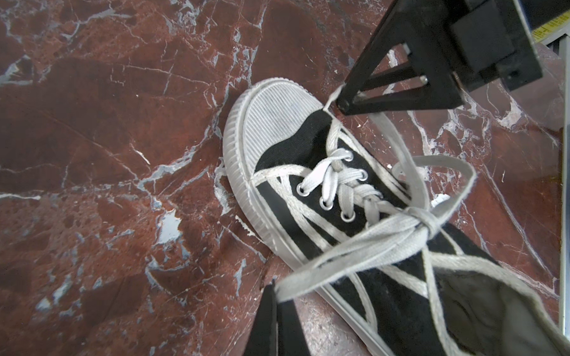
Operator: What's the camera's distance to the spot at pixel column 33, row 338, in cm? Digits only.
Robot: 11.0
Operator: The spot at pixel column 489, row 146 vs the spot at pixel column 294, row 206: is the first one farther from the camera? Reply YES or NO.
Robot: YES.
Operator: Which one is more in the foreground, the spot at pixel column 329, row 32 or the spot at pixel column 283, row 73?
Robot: spot at pixel column 283, row 73
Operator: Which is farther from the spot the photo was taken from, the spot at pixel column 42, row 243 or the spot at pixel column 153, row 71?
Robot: spot at pixel column 153, row 71
